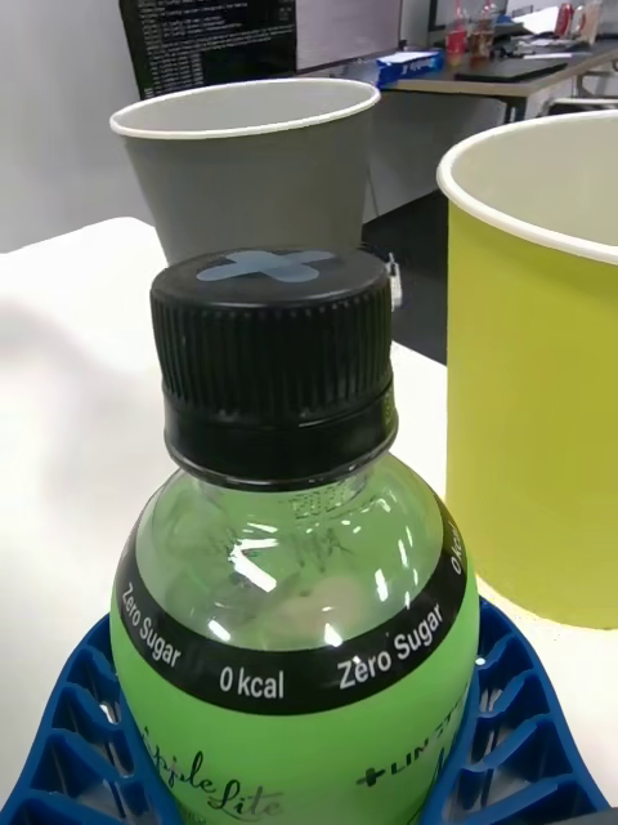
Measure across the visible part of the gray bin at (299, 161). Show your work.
True size ≈ 17.0 cm
Edges: (138, 178), (365, 160)
Size in pixels = √((365 − 138)² + (178 − 160)²) = 228 px
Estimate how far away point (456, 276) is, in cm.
22.7
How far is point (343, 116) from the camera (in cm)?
33.2
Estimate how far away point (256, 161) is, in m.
0.328
